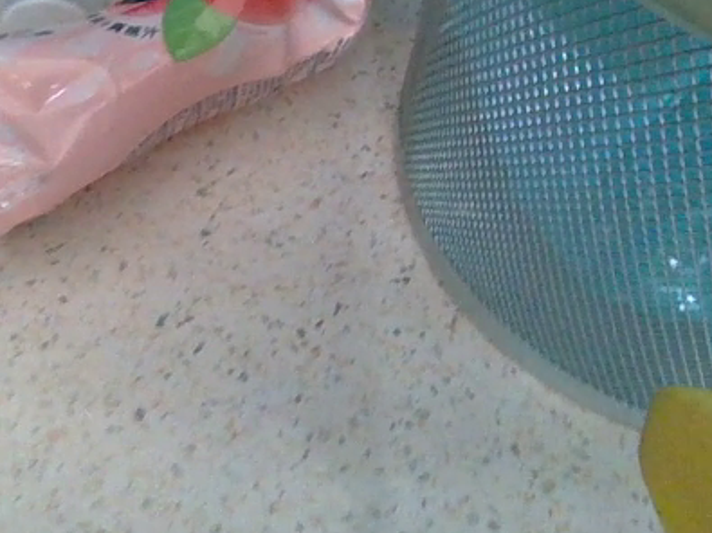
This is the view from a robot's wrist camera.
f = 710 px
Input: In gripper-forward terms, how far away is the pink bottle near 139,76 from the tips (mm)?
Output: Counting only the direction the gripper points, the pink bottle near 139,76 is ahead of the jaw tips by 146 millimeters.
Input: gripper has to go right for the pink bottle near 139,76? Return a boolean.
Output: False
